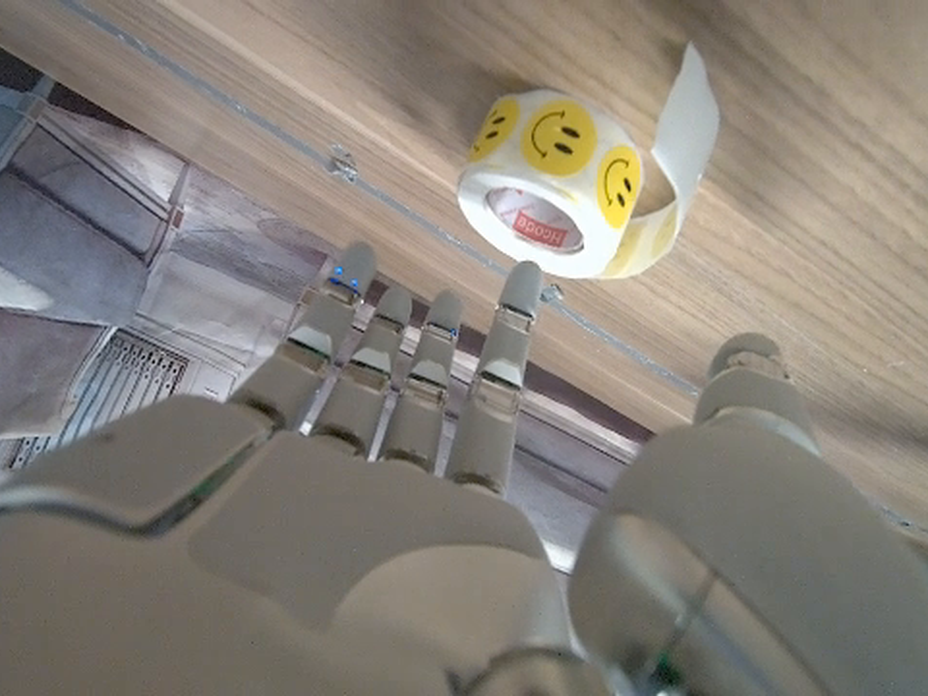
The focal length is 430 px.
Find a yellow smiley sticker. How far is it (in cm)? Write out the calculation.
Location: (559, 134)
Edge pixels: (544, 170), (578, 103)
Size in pixels = √((578 − 544)² + (170 − 103)²) = 75 px
Real size ≈ 2.4 cm
Depth = focal length × real size ÷ size in pixels = 430 × 2.4 ÷ 75 = 13.8 cm
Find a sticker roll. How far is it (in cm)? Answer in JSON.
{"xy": [551, 180], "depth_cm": 13.8}
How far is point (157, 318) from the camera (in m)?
0.53
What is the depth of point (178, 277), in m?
0.54
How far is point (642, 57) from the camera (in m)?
0.12
